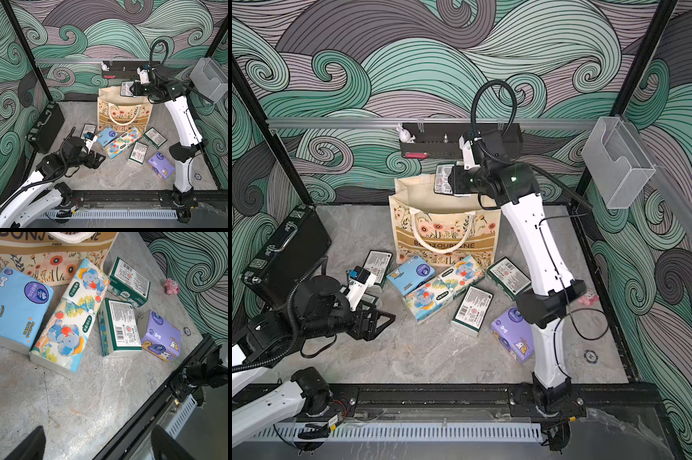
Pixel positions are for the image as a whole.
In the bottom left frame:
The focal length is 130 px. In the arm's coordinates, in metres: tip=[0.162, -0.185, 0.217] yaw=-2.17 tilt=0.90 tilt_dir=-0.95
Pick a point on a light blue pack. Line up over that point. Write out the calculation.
Light blue pack: at (11, 308)
Spot straight below the gripper: (58, 414)
Offset right in the image ≈ -0.108 m
Offset up in the image ≈ 0.173 m
Image right, in the arm's axes = (cos(yaw), sin(yaw)) = (cos(-2.17), sin(-2.17)) = (-0.564, -0.826)
Image up, in the arm's axes = (-sin(yaw), cos(yaw)) = (0.826, -0.564)
Move = offset right × image right + offset up × image up = -0.108 × (-0.564, -0.826) + 0.173 × (0.826, -0.564) = (0.204, -0.008) m
Target = tip + move = (0.162, -0.185) + (0.204, -0.008) = (0.366, -0.193) m
Length of the move = √(0.204² + (-0.008)²) = 0.204 m
Already lined up (within 0.02 m)? 0.204 ≥ 0.02, so no
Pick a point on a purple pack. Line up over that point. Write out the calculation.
Purple pack: at (160, 334)
Spot straight below the gripper: (58, 414)
Offset right in the image ≈ 0.267 m
Offset up in the image ≈ 0.199 m
Image right, in the arm's axes = (cos(yaw), sin(yaw)) = (cos(-2.17), sin(-2.17)) = (-0.564, -0.826)
Image up, in the arm's axes = (-sin(yaw), cos(yaw)) = (0.826, -0.564)
Move = offset right × image right + offset up × image up = 0.267 × (-0.564, -0.826) + 0.199 × (0.826, -0.564) = (0.014, -0.333) m
Target = tip + move = (0.162, -0.185) + (0.014, -0.333) = (0.176, -0.518) m
Length of the move = √(0.014² + (-0.333)²) = 0.333 m
Already lined up (within 0.02 m)? 0.333 ≥ 0.02, so no
